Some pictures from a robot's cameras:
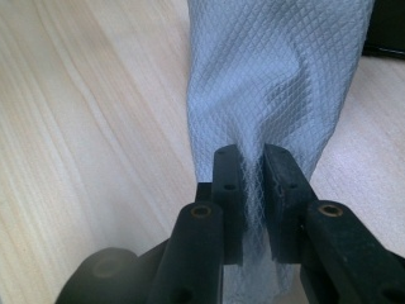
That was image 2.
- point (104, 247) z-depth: 13.1cm
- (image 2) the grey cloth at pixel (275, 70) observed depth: 9.0cm
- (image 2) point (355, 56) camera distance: 8.8cm
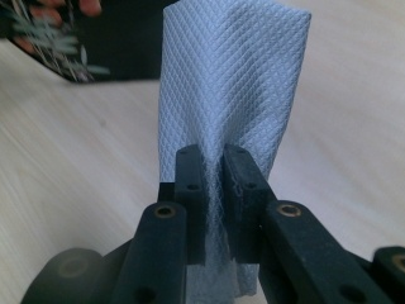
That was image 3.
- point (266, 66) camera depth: 10.3cm
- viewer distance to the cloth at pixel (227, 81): 9.7cm
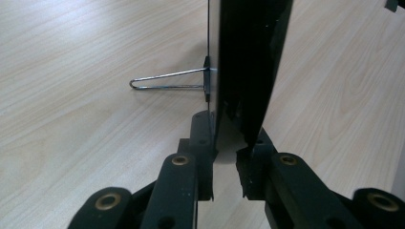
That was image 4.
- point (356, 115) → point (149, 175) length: 23.4cm
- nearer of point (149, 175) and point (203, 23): point (149, 175)
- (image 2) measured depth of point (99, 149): 13.9cm
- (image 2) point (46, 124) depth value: 14.9cm
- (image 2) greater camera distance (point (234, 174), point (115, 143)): point (115, 143)
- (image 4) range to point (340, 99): 24.2cm
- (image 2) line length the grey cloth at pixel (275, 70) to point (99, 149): 9.3cm
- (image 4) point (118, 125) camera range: 17.6cm
